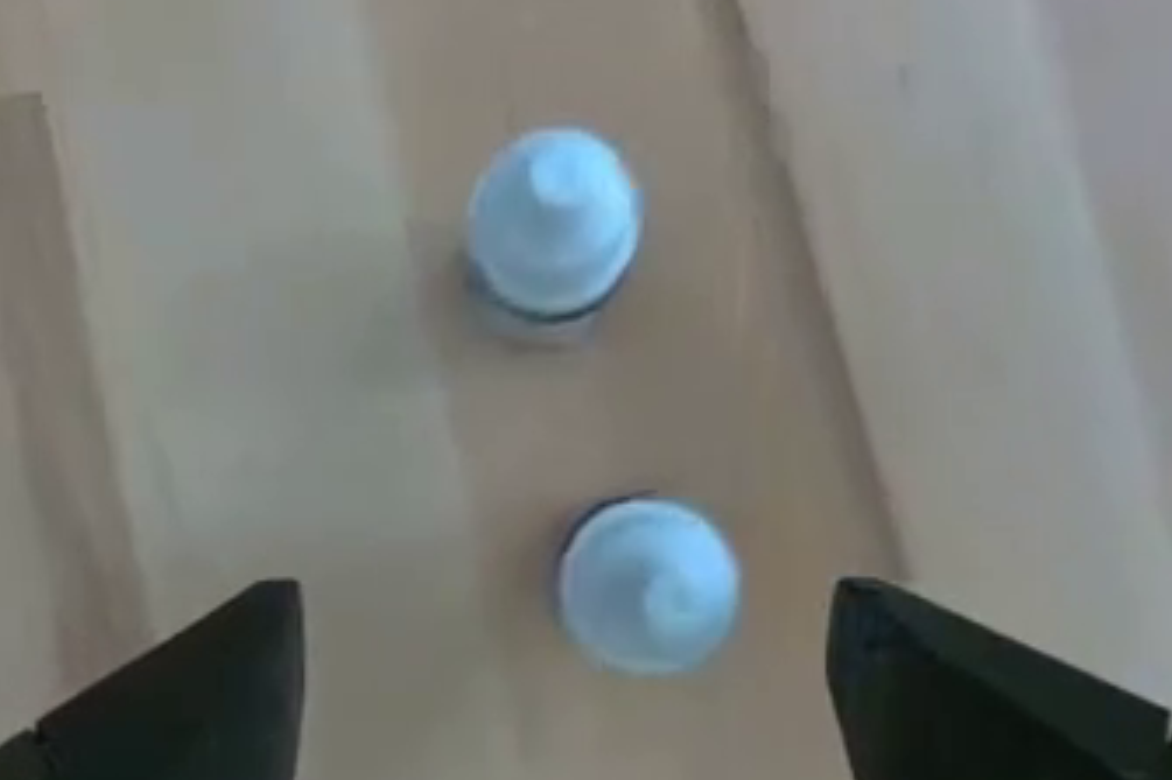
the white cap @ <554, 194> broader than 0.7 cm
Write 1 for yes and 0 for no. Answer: 1
